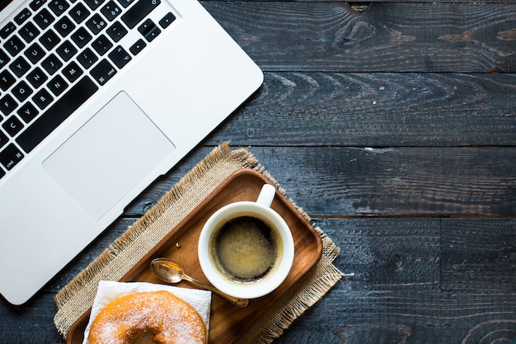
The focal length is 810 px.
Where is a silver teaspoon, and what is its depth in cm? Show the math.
Pixel: (180, 275)
Edges: (151, 262), (246, 304)
Apparent span = sqrt((246 - 151)^2 + (304 - 262)^2) = 104 px
Actual span: about 10.2 cm
Depth = focal length * actual span / apparent span = 810 * 10.2 / 104 = 79.4 cm
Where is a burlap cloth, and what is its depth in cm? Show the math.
Pixel: (172, 217)
Edges: (56, 296), (335, 247)
Apparent span = sqrt((335 - 56)^2 + (296 - 247)^2) = 283 px
Actual span: about 28.6 cm
Depth = focal length * actual span / apparent span = 810 * 28.6 / 283 = 81.9 cm
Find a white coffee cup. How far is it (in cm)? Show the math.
Pixel: (246, 247)
Edges: (232, 295), (266, 184)
Apparent span = sqrt((266 - 232)^2 + (295 - 184)^2) = 116 px
Actual span: about 11.2 cm
Depth = focal length * actual span / apparent span = 810 * 11.2 / 116 = 78.2 cm
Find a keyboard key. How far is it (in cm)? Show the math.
Pixel: (57, 114)
Edges: (21, 146), (92, 82)
Apparent span = sqrt((92 - 21)^2 + (146 - 82)^2) = 96 px
Actual span: about 9.1 cm
Depth = focal length * actual span / apparent span = 810 * 9.1 / 96 = 76.8 cm
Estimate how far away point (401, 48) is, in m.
0.84
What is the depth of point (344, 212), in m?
0.83
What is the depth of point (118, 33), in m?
0.77
